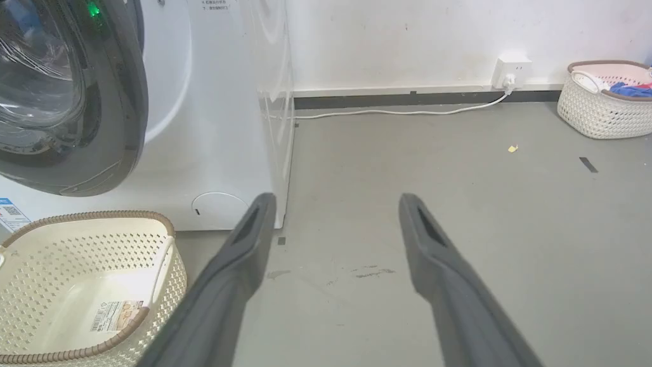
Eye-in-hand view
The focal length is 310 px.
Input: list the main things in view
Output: washing machine, two baskets, cloth items, wall outlet, white cable, gripper fingers
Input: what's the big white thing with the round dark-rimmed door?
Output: front-loading washing machine
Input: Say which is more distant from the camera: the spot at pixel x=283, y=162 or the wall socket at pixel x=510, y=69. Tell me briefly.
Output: The farther one is the wall socket at pixel x=510, y=69.
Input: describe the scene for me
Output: A white front-loader stands on the left with its round door open, and an empty cream basket sits on the grey floor in front of it. A white cable runs along the base of the wall to an outlet, and another basket with some cloth in it is at the far right. Two dark gripper fingers reach in from the bottom, with nothing held between them.
